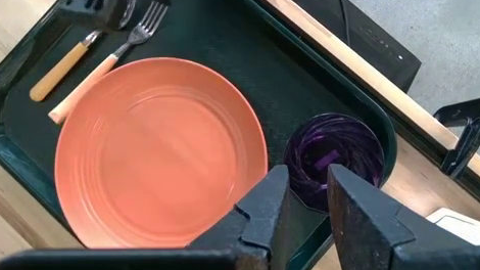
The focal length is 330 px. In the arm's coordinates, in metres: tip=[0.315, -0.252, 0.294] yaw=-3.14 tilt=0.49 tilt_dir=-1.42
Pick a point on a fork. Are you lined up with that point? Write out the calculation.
Fork: at (143, 32)
Going straight down, the gripper lands at: (308, 166)
Gap right in the image ≈ -0.210 m
Gap up in the image ≈ 0.170 m
Image right, in the arm's axes = (cos(yaw), sin(yaw)) = (cos(-3.14), sin(-3.14)) = (-1.000, -0.002)
Image up, in the arm's axes = (-sin(yaw), cos(yaw)) = (0.002, -1.000)
Move = gap right · image right + gap up · image up = -0.210 · (-1.000, -0.002) + 0.170 · (0.002, -1.000) = (0.210, -0.170) m
Target = tip + move = (0.315, -0.252) + (0.210, -0.170) = (0.525, -0.422) m
Distance to move = √(0.210² + (-0.170)²) = 0.270 m
Lined up (within 0.02 m)? 0.270 ≥ 0.02, so no
